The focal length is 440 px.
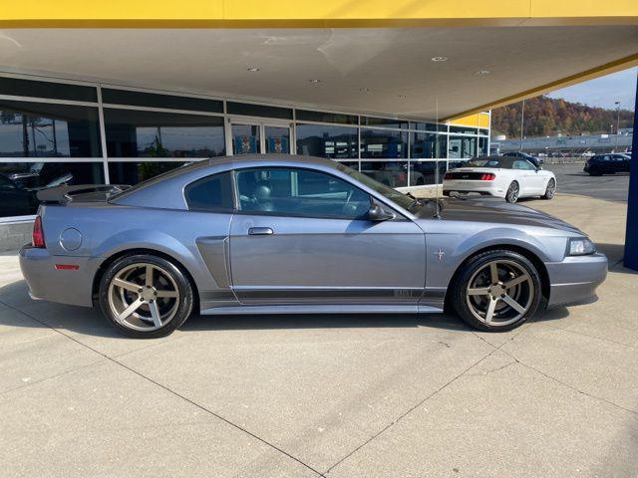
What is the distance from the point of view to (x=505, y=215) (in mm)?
4035

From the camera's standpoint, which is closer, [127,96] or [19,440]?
[19,440]

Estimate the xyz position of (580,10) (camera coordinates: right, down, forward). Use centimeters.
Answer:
(310, -271, 523)

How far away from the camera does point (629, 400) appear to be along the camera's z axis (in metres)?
2.75

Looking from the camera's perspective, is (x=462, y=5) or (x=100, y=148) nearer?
(x=462, y=5)

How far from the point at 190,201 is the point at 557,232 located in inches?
125

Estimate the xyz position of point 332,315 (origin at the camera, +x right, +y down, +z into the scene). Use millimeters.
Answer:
(130, 738, 4277)

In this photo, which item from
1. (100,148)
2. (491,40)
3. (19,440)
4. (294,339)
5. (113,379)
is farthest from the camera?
(100,148)

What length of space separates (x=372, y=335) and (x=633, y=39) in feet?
20.1

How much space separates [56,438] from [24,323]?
7.24ft

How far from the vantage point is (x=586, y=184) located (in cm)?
2153

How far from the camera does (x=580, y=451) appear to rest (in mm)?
2307

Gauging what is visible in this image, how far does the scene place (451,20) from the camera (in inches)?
207

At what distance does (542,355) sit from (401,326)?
1137 mm

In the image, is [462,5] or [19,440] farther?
[462,5]

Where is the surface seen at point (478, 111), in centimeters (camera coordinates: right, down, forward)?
(526, -424, 1462)

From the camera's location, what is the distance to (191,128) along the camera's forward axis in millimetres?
9742

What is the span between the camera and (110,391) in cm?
295

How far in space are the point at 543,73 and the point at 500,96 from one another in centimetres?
307

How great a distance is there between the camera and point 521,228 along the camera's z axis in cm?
375

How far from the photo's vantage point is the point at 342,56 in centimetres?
687

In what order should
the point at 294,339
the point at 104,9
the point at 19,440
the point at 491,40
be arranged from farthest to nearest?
the point at 491,40 > the point at 104,9 > the point at 294,339 > the point at 19,440

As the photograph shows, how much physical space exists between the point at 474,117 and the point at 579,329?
17128 millimetres
